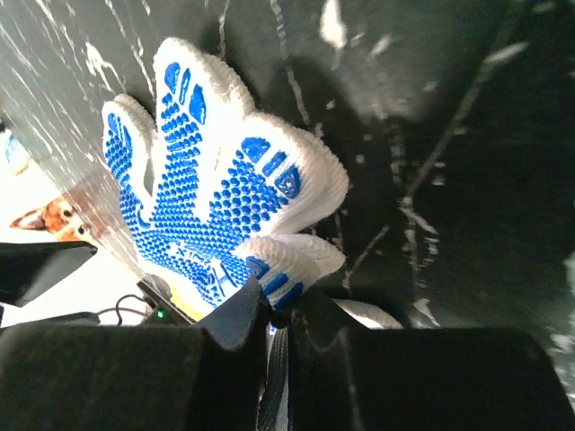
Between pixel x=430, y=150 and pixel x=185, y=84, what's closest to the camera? Pixel x=430, y=150.
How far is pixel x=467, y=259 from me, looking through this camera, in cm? 8.4 cm.
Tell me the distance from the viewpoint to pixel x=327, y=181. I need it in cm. 9.2 cm.
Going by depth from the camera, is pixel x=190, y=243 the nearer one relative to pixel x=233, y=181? No.
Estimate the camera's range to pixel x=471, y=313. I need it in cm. 9.4 cm.
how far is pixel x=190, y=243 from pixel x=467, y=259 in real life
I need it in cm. 13.0 cm.
